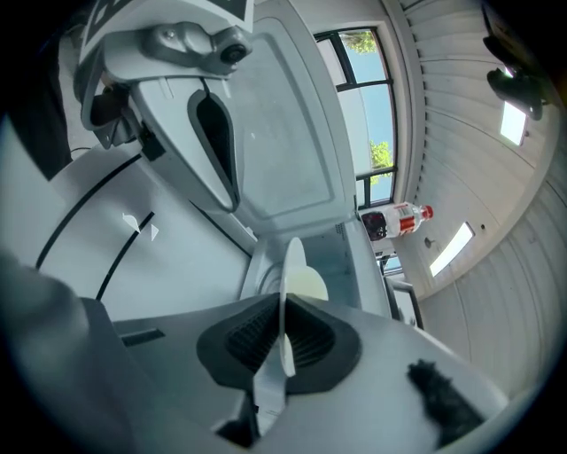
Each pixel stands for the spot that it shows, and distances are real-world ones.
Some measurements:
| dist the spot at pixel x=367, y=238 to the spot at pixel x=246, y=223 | 24.4 cm |
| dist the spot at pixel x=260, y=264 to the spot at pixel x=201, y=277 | 11.8 cm |
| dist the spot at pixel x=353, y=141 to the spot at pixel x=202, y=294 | 282.6 cm |
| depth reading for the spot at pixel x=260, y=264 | 27.0 cm |
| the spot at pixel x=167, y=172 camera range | 6.4 cm |
